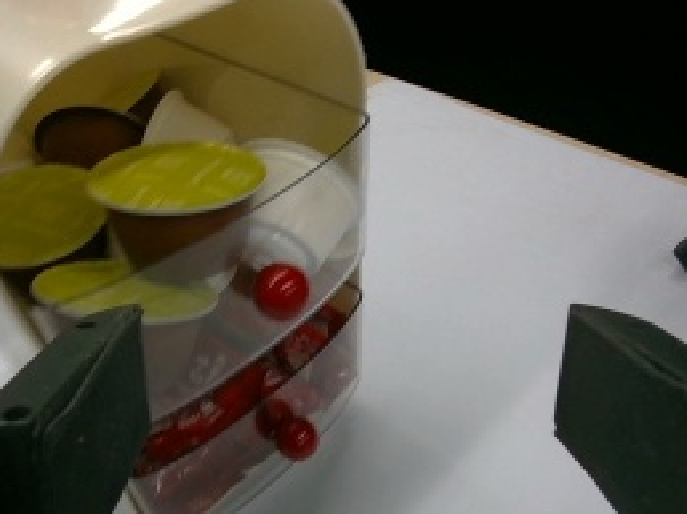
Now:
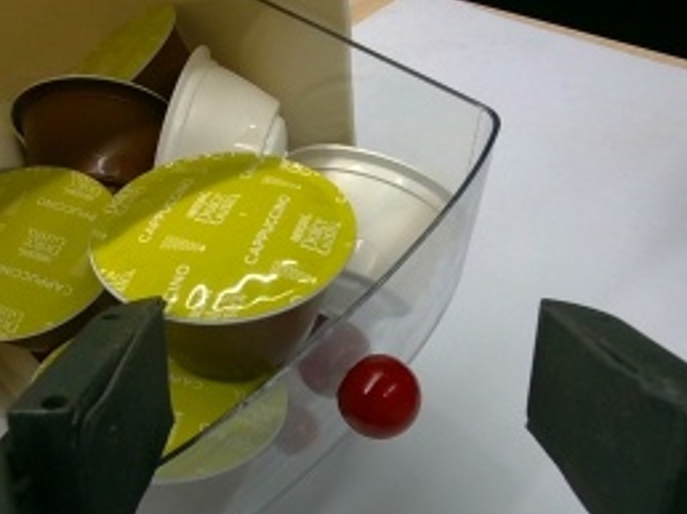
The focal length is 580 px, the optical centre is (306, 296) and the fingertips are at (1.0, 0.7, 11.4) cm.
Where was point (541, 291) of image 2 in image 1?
[501, 335]
